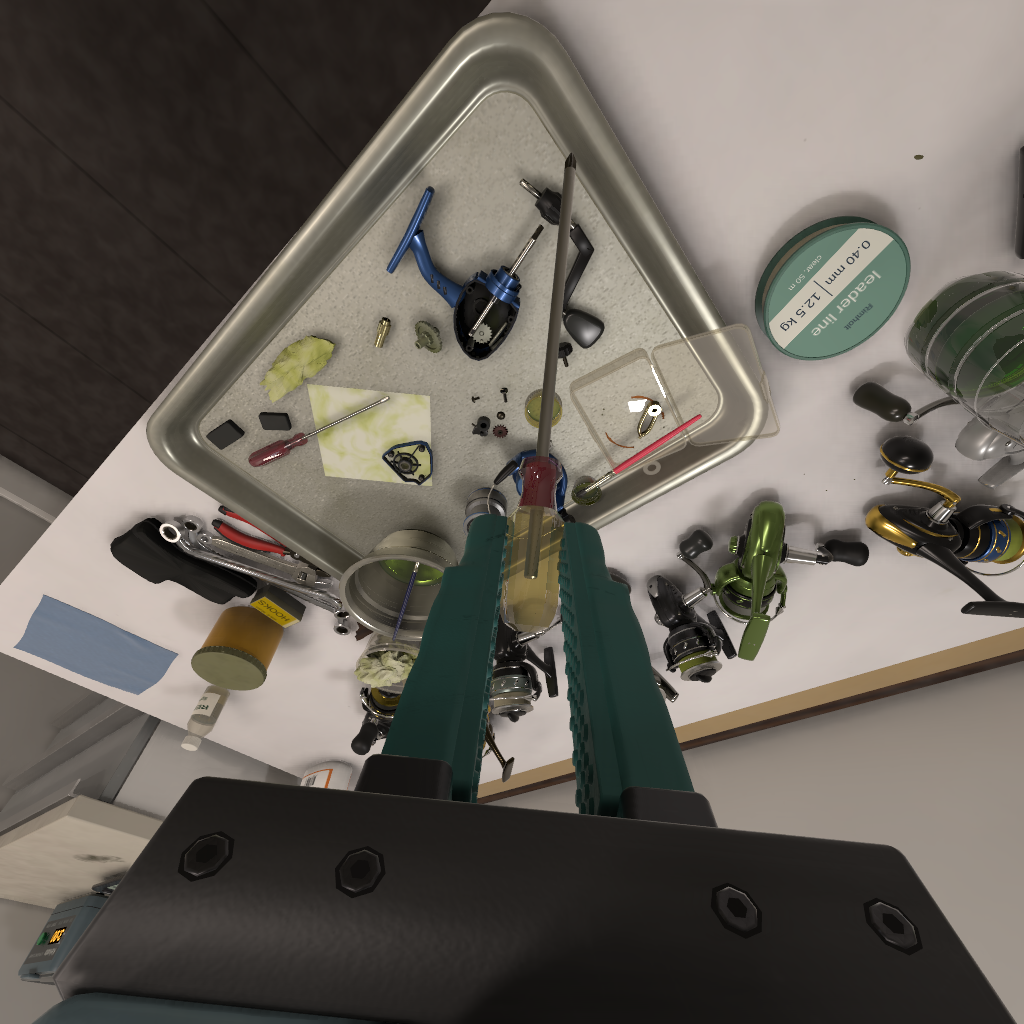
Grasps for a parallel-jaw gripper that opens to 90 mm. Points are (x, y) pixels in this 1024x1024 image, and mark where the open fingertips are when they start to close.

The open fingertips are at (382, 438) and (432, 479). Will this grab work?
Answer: No

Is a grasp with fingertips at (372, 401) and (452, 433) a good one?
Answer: No

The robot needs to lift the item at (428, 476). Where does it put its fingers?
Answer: [[370, 448], [446, 474]]

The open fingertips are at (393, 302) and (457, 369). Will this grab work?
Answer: Yes

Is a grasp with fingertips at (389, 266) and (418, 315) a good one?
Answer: No

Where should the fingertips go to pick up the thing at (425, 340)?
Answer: [[419, 300], [438, 364]]

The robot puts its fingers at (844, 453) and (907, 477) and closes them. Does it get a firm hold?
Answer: No

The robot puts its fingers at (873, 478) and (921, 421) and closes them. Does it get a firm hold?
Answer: No

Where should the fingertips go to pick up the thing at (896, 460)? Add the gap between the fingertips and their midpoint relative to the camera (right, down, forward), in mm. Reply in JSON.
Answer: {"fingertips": [[855, 452], [935, 449]], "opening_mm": 62, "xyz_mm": [318, -51, 424]}

